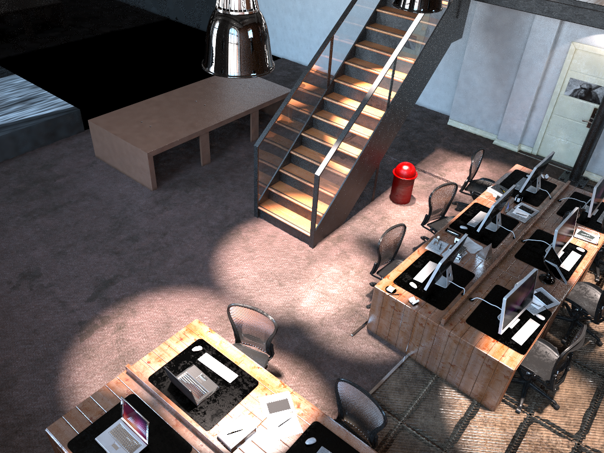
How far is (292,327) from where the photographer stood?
657cm

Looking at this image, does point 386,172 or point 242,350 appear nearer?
point 242,350

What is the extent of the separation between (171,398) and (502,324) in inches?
135

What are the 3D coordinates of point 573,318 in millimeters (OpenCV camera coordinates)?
(3530, 1200, 6799)

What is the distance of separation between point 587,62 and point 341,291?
624 centimetres

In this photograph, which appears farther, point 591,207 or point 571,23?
point 571,23

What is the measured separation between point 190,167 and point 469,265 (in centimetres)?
527

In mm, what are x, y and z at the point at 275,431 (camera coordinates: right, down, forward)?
(-233, 1816, 4635)

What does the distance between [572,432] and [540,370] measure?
2.38 feet

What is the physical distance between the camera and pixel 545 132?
33.6 ft

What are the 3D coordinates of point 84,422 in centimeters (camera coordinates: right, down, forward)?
(-192, 173, 462)

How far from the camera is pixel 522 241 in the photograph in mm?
7021

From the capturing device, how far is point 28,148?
9583mm

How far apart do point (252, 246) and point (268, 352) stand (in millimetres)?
2456

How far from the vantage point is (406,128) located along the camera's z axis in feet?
36.7

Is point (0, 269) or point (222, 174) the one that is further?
point (222, 174)

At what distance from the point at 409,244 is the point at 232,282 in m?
2.79

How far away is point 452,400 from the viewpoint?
5.86m

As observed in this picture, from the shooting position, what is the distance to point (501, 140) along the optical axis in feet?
35.2

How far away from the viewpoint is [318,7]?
12.7m

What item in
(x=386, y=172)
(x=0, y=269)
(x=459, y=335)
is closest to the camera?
(x=459, y=335)

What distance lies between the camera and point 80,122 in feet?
33.4

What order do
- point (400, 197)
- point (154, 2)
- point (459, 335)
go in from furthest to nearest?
point (154, 2), point (400, 197), point (459, 335)
